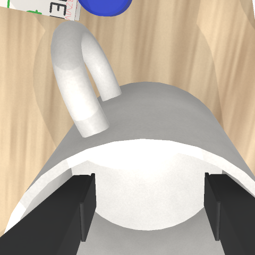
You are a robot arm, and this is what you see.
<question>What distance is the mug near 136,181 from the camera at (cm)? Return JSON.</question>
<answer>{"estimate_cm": 20.4}</answer>
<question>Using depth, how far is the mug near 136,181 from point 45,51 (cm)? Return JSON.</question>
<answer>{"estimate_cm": 8.6}</answer>
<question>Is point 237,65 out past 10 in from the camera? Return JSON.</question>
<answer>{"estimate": false}</answer>
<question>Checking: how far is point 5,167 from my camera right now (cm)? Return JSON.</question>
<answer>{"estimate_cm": 21.0}</answer>
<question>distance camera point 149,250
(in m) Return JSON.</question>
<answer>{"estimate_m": 0.194}</answer>
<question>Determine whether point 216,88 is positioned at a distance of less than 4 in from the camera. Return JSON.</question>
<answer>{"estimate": false}</answer>
